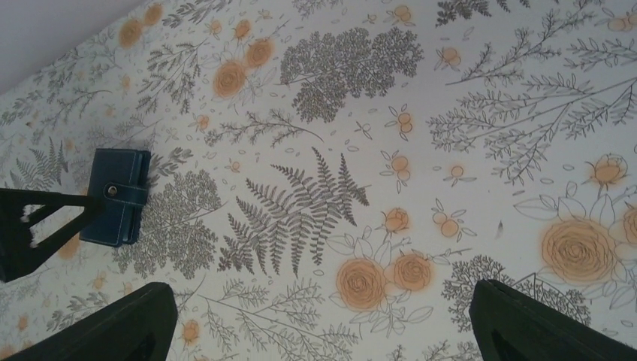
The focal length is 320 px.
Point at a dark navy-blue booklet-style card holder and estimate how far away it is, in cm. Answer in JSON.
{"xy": [120, 165], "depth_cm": 34.4}
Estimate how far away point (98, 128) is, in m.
0.397
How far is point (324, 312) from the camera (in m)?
0.260
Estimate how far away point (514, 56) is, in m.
0.236
